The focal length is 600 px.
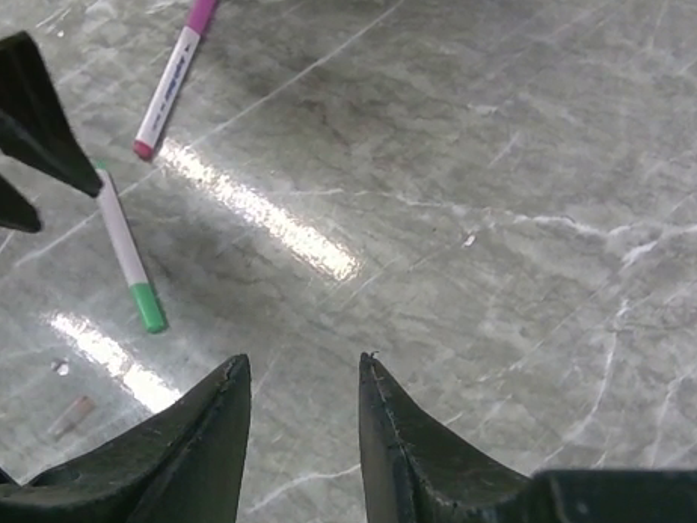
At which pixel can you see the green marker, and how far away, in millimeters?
(127, 250), 376 millimeters

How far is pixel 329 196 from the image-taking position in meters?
0.370

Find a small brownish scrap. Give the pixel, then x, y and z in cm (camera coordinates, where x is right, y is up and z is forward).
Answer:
(70, 418), at (-17.4, -9.8, 35.5)

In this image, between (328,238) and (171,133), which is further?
(171,133)

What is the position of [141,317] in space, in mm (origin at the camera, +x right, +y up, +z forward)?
(-130, -35, 364)

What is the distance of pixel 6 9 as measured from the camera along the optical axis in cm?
44.4

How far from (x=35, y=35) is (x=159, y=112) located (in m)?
0.131

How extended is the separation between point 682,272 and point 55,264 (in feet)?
1.251

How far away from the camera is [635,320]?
1.076 feet

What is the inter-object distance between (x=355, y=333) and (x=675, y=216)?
19.1 cm

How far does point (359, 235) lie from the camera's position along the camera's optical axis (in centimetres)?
36.1

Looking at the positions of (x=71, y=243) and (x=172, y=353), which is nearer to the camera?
(x=172, y=353)

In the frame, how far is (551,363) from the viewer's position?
12.90 inches

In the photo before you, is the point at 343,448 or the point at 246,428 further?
the point at 343,448

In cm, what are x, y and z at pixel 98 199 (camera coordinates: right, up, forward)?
(-16.7, 4.1, 39.0)

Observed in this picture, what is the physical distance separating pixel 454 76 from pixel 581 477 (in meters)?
0.373

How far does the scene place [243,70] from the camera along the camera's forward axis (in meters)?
0.401

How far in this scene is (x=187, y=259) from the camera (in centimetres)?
37.2

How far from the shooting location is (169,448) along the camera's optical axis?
3.36 inches
